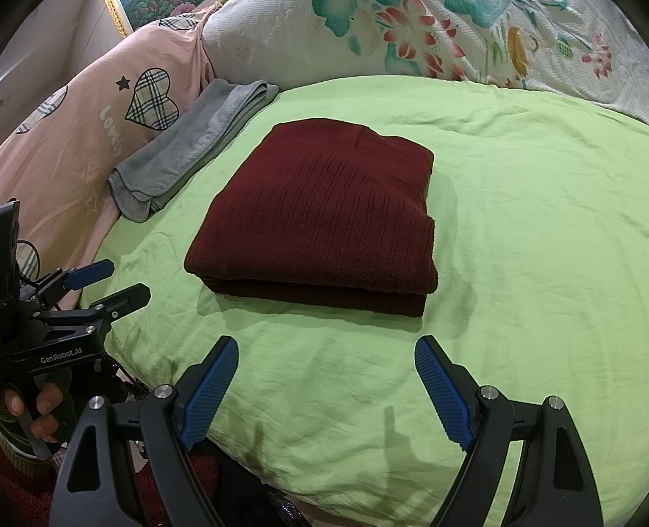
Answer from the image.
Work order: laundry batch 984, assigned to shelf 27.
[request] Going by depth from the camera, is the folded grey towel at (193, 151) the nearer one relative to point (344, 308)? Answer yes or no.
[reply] no
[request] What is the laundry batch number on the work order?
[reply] 984
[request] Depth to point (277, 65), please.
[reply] 551 mm.
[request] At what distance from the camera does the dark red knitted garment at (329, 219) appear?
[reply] It's roughly 198 mm from the lens.
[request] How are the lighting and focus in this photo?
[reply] The lighting is soft and fairly even, and the picture is mostly in focus.
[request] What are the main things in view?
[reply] Folded dark red knit, grey cloth, green sheet, pink and floral bedding, grippers
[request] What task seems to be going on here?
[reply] Folding clothes
